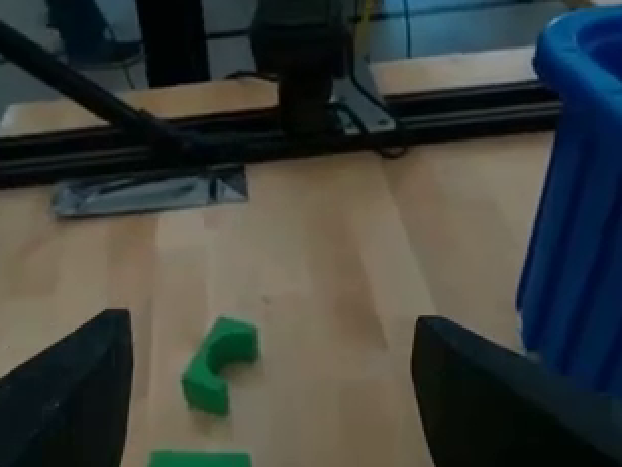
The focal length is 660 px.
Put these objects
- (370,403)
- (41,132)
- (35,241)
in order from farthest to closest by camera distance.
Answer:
(41,132), (35,241), (370,403)

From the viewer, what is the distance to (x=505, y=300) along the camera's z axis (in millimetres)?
522

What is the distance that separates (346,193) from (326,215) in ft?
0.128

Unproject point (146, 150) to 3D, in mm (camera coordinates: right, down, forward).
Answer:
(-169, -85, 658)

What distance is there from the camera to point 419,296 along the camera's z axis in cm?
52.6

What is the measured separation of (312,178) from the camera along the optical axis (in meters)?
0.646

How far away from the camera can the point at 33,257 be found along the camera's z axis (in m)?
0.561

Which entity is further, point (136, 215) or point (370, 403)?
point (136, 215)

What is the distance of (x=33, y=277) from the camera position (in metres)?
0.542

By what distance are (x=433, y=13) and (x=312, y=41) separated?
234.7 cm

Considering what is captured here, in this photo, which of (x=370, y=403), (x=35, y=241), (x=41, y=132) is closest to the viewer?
(x=370, y=403)

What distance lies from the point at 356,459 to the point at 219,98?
461mm

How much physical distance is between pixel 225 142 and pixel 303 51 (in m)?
0.121

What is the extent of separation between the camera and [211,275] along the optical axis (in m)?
0.545

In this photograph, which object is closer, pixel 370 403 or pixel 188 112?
pixel 370 403

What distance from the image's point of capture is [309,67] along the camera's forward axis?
629 mm

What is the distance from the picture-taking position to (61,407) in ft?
0.225

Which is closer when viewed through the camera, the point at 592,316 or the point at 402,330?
the point at 592,316

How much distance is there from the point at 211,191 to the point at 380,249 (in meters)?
0.174

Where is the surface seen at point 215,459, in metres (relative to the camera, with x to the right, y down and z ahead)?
(-0.057, 0.133, 0.384)

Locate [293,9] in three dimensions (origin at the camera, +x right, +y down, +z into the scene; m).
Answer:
(-0.017, -0.199, 0.586)

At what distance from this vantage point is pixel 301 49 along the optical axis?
23.74 inches

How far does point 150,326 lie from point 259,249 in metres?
0.120
